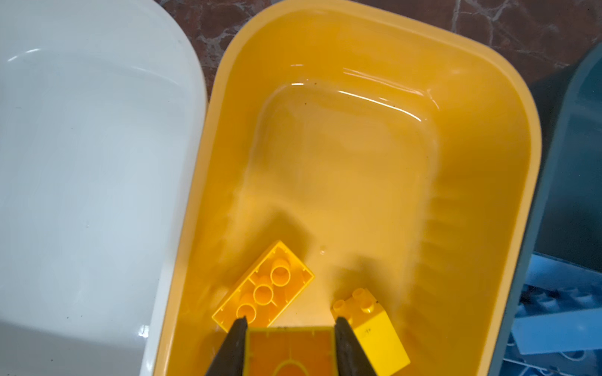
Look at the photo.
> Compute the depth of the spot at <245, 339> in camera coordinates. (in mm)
about 80 millimeters
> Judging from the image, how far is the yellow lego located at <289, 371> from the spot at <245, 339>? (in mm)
about 18 millimeters
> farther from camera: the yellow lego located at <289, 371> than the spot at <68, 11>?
no
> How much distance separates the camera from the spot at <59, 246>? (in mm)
about 167 millimeters
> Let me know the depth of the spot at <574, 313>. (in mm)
about 148 millimeters
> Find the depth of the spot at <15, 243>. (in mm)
about 163 millimeters
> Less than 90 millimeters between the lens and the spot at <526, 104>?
no
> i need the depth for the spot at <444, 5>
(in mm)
about 191 millimeters
